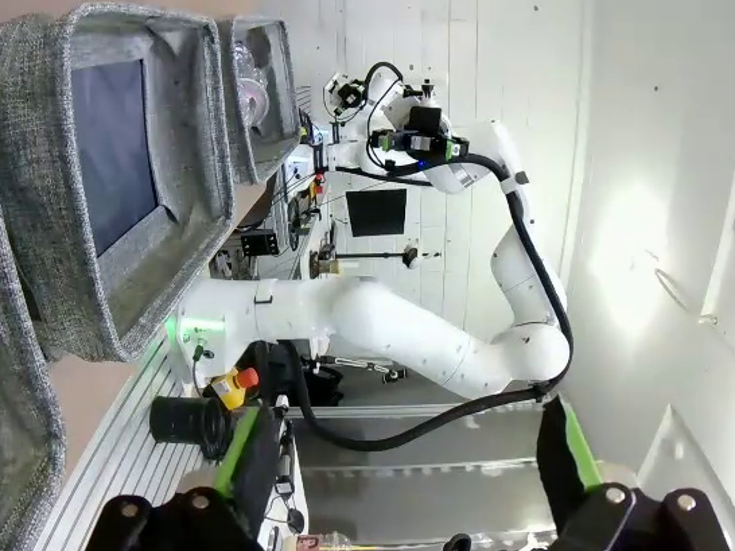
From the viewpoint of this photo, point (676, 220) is 2.096 m away.
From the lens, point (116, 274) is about 0.388 m away.
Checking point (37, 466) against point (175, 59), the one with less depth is point (37, 466).
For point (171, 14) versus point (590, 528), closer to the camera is point (590, 528).
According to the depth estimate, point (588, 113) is 3.104 m from the camera.
